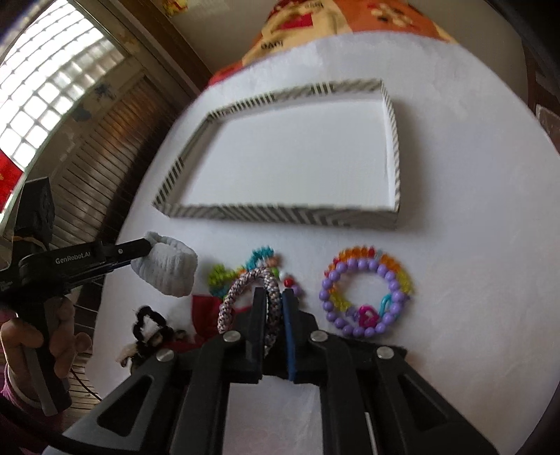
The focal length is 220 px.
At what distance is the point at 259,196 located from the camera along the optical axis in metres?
0.253

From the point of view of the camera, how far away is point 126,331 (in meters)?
0.267

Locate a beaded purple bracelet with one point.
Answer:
(364, 298)

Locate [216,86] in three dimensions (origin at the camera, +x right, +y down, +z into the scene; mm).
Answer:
(-127, -361, 401)

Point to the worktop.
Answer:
(455, 245)

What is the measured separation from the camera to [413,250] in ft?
0.508

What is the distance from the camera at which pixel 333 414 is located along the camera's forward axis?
1.65 inches

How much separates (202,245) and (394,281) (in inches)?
8.63

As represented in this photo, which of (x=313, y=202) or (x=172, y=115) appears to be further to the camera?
(x=172, y=115)

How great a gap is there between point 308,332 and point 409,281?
11.5cm

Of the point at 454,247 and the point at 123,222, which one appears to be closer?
the point at 454,247

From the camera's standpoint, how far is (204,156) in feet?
1.162

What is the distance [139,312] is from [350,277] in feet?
0.769

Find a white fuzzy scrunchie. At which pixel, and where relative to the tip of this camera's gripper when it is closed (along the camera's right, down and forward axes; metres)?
[168, 268], offset (-0.099, -0.009, 0.059)

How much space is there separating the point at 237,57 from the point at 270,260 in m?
0.813

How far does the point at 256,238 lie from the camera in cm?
22.9

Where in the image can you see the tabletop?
(473,280)

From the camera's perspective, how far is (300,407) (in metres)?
0.139

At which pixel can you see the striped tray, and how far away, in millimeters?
[280,214], 202 millimeters

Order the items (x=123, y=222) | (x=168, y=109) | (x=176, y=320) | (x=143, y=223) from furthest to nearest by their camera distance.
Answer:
1. (x=168, y=109)
2. (x=123, y=222)
3. (x=143, y=223)
4. (x=176, y=320)

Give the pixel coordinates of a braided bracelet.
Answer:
(238, 298)

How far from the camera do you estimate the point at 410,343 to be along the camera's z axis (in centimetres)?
12.6

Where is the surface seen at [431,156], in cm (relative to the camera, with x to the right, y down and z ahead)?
(17.9, -9.2, 17.7)
